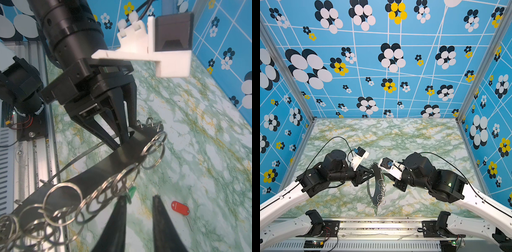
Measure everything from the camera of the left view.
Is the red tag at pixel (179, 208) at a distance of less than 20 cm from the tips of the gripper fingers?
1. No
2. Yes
1.

